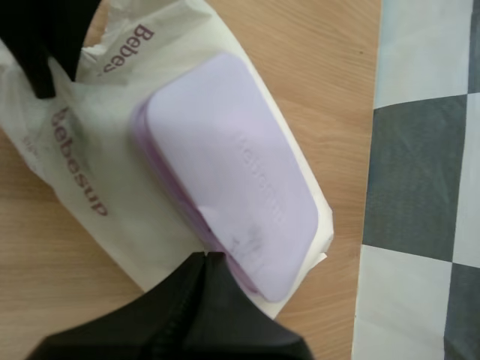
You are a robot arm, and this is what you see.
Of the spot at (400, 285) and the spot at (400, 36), the spot at (400, 36) is lower.
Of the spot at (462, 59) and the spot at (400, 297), the spot at (400, 297) is lower.
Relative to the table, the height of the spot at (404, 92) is 3 cm.
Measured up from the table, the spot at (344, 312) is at 0 cm.
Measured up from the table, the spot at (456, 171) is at 8 cm.
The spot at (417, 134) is 5 cm above the table.
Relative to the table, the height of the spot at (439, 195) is 7 cm.
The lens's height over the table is 19 cm.
